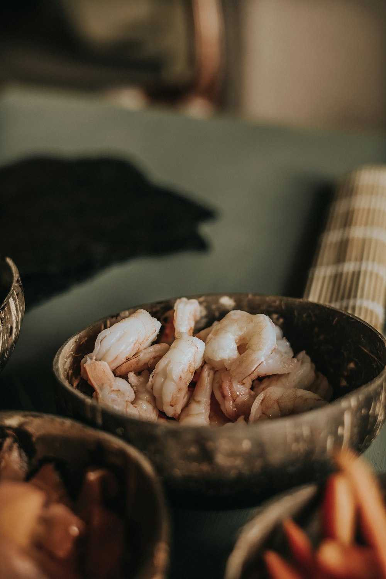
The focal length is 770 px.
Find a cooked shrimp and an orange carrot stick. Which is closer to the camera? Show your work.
Cooked shrimp: pixel (176, 373), depth ≈ 32.4 cm
Orange carrot stick: pixel (339, 509), depth ≈ 25.0 cm
Comparison: 25.0 < 32.4
Closer: orange carrot stick
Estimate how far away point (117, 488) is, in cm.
27.2
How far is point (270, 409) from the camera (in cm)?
32.3
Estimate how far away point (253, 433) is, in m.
0.268
